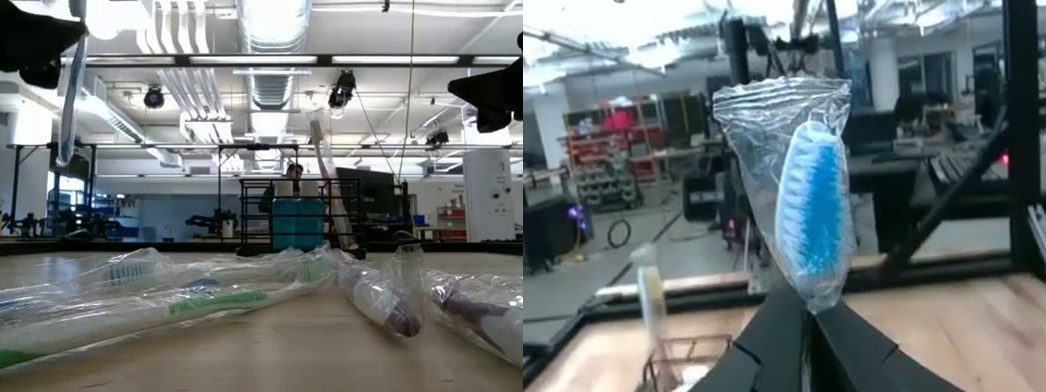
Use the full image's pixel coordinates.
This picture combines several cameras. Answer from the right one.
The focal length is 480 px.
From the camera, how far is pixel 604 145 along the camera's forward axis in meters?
4.552

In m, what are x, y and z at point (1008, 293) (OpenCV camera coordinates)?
(0.363, 0.159, 0.781)

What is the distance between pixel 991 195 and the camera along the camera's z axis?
1173 millimetres

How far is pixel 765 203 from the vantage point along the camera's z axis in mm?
114

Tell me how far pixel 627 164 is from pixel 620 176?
13.9 cm

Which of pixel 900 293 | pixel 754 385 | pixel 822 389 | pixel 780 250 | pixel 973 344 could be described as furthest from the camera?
pixel 900 293

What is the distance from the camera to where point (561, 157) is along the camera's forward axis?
4.536 metres

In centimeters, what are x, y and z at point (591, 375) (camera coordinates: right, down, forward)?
(-29.0, 26.9, 67.8)

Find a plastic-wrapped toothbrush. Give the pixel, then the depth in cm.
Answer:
[812, 189], 10.5 cm

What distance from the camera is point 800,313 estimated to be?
0.293 ft

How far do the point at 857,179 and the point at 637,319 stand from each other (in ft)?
2.623

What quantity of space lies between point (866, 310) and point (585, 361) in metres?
0.463

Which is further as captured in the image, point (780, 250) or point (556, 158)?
point (556, 158)

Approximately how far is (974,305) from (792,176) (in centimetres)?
73.2

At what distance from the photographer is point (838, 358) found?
2.81 inches

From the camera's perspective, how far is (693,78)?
4493mm

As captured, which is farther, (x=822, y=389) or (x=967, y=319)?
(x=967, y=319)

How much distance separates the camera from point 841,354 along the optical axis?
0.072 m
